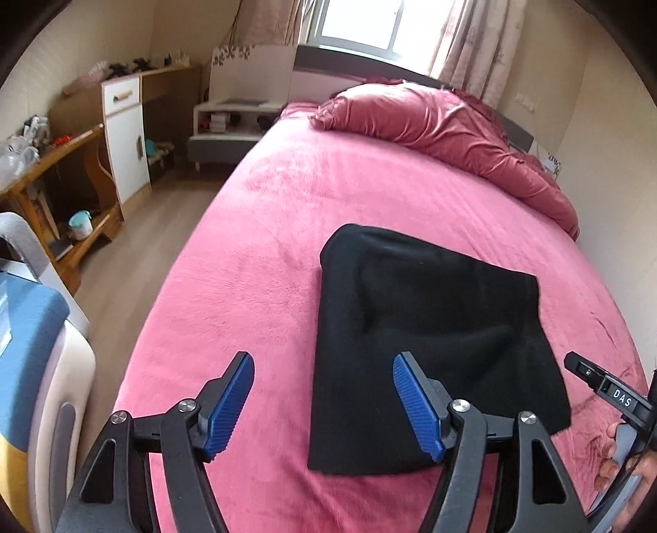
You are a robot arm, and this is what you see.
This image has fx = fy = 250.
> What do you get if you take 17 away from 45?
Taking 17 away from 45 leaves 28.
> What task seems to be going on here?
You seem to be folding or handling a black cloth laid flat on a bed.
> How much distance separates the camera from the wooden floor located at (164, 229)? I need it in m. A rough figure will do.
0.96
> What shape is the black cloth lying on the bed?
It is roughly rectangular, with slightly rounded corners.
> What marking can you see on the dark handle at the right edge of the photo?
The white letters "DAS"
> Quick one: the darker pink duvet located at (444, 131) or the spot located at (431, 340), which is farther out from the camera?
darker pink duvet
